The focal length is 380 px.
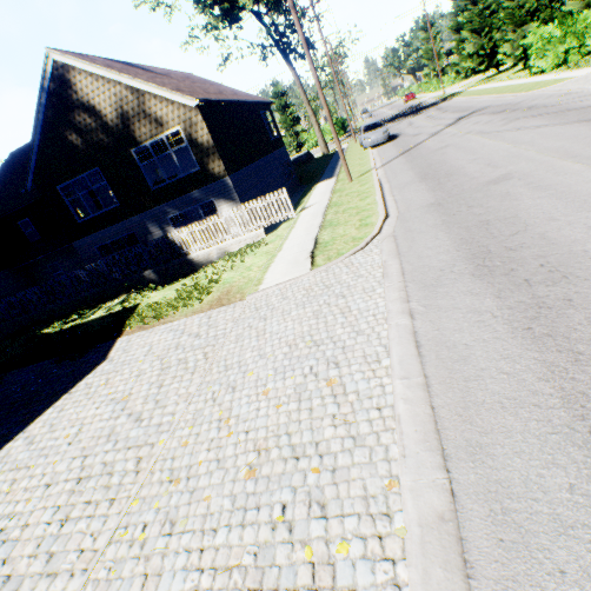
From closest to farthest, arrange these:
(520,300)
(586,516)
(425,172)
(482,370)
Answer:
(586,516) → (482,370) → (520,300) → (425,172)

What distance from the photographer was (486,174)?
1066 centimetres

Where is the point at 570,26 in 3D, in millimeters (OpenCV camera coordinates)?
(18530, -18180, 25195)

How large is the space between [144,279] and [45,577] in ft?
50.6

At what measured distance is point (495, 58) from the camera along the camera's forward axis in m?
42.7

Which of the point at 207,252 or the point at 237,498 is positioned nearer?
the point at 237,498

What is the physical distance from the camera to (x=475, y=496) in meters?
3.06

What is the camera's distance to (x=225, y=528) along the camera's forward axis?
3640mm

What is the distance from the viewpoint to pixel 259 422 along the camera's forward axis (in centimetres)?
482

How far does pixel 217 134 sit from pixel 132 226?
6.67 meters

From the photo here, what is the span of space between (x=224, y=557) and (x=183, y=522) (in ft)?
2.50

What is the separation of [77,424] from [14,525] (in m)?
2.00

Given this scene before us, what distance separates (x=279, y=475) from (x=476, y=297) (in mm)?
3669

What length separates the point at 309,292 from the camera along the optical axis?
7934 mm

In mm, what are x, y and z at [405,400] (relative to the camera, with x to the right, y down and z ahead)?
(1222, 1161, 4228)

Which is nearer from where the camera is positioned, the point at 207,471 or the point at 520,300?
the point at 207,471

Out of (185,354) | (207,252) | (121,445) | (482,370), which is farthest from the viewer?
(207,252)

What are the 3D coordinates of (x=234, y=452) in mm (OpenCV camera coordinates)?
(-721, 1860, 4518)

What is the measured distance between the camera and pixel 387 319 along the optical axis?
231 inches

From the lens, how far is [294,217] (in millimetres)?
15762

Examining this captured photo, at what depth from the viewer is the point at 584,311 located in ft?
14.4

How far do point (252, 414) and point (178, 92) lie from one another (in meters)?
16.1
